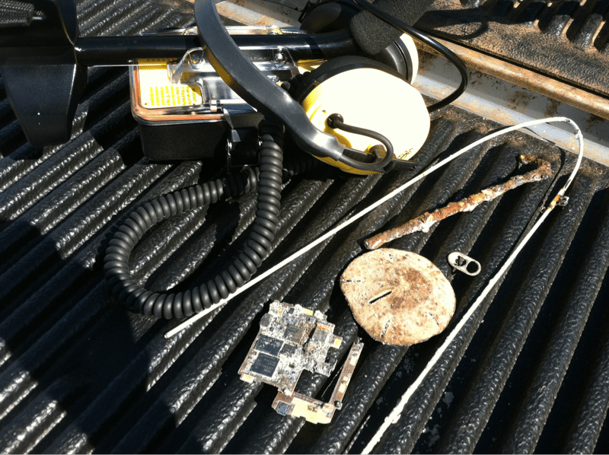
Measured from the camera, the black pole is 64.0 cm away.
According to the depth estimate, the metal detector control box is 62.9 cm from the camera.
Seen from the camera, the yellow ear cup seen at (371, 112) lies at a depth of 59.3 cm.
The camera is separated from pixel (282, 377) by 53.9 cm.
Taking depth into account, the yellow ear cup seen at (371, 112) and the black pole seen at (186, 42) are 18.2 cm apart.
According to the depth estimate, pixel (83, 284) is 59.1 cm from the camera.
